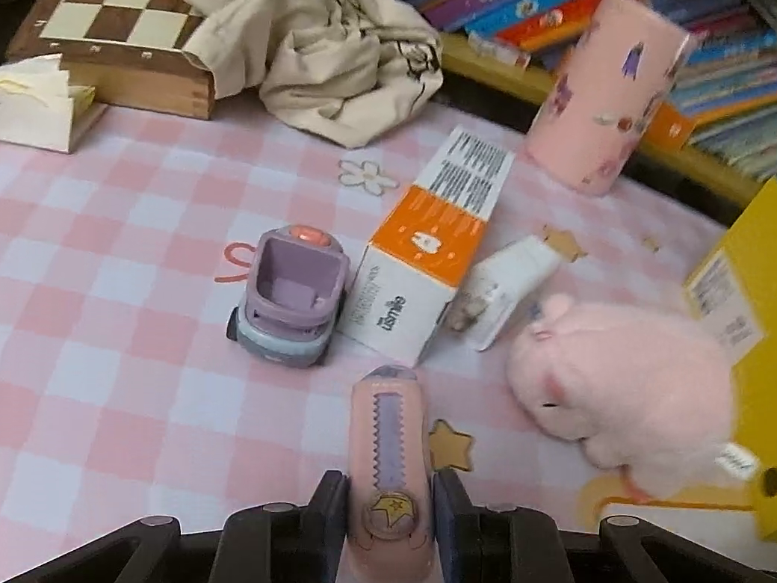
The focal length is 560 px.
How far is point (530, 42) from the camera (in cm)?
48.5
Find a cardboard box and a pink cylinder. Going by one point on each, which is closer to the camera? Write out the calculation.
Cardboard box: at (420, 252), depth: about 22.4 cm
Pink cylinder: at (619, 70), depth: about 35.7 cm
Comparison: 22.4 < 35.7
Closer: cardboard box
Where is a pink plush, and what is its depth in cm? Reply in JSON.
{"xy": [636, 384], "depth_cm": 21.1}
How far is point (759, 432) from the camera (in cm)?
28.6
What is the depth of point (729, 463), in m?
0.22
